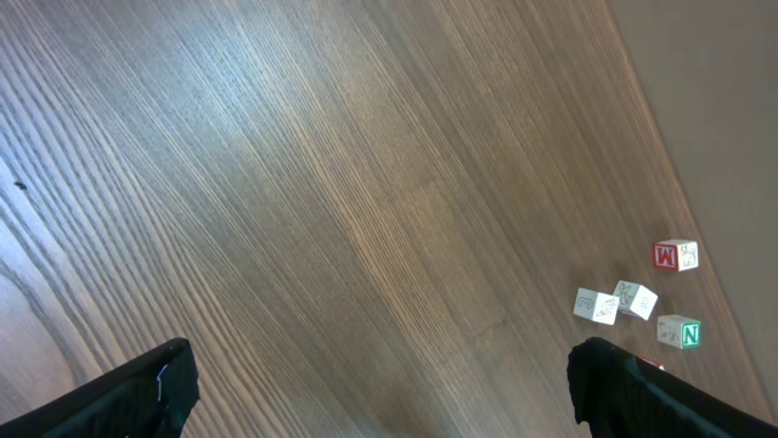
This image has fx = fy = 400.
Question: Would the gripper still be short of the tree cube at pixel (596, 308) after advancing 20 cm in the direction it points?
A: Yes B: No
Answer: A

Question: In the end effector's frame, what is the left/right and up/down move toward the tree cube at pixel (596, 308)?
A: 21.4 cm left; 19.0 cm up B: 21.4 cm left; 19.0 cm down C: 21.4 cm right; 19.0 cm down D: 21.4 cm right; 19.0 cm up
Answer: C

